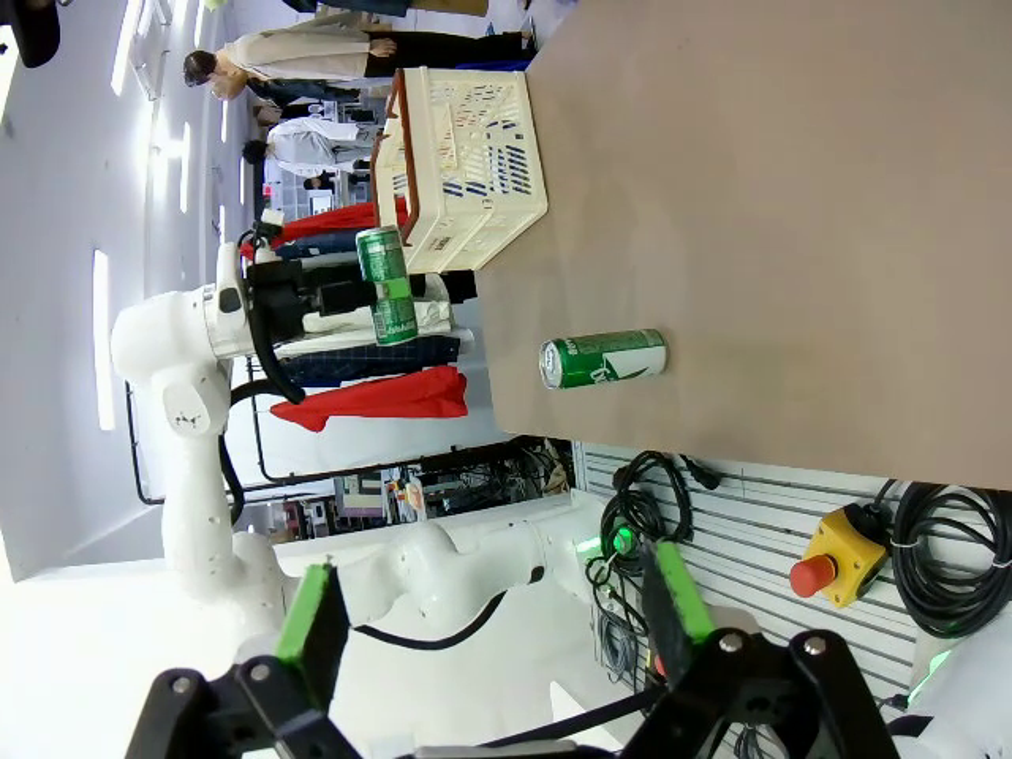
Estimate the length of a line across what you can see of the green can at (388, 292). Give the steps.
Real size ≈ 13.0 cm
Opposite edges: (375, 229), (399, 343)
Apparent size = sqrt((399 - 375)^2 + (343 - 229)^2) = 116 px
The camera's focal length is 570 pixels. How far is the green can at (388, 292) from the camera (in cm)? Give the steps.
Depth = focal length * real size / apparent size = 570 * 13.0 / 116 = 63.9 cm
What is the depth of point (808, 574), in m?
0.47
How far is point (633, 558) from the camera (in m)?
0.94
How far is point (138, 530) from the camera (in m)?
3.01
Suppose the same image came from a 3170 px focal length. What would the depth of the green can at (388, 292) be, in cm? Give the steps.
Depth = focal length * real size / apparent size = 3170 * 13.0 / 116 = 355.3 cm
